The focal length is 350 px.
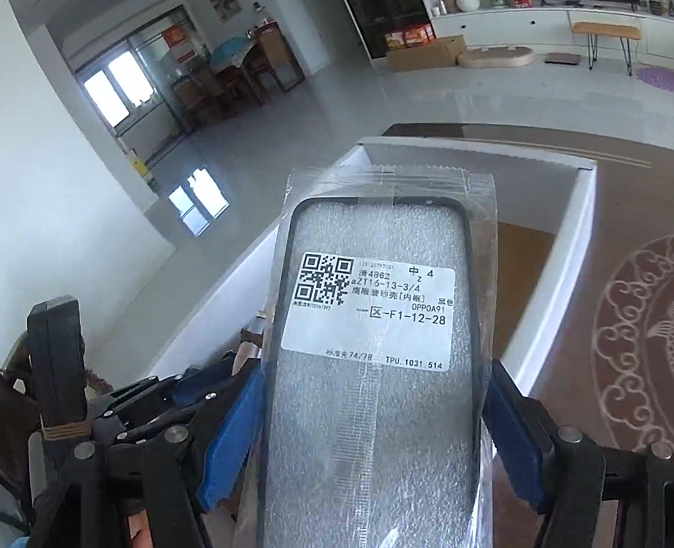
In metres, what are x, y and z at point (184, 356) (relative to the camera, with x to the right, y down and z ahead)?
(-0.172, 0.091, 0.353)

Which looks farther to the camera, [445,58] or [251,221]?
[445,58]

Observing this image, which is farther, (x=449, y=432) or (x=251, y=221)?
(x=251, y=221)

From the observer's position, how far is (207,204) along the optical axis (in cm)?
252.0

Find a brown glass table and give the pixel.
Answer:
[644,202]

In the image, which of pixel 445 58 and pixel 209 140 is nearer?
pixel 445 58

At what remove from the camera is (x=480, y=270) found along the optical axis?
110 mm

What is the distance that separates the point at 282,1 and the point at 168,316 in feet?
12.94

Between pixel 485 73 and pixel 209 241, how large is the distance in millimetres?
2303

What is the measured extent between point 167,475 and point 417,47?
3153 millimetres

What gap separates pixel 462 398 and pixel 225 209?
239.2 centimetres

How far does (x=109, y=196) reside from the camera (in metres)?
1.69

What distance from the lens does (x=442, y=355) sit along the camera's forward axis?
0.10 meters

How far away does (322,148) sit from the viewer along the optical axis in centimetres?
224.3

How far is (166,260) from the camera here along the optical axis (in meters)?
2.13

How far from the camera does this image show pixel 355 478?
0.298 ft

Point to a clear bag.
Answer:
(373, 393)

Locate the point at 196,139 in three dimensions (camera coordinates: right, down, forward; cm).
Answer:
(-198.8, -184.3, 426.5)

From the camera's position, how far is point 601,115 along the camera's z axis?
1.27 meters
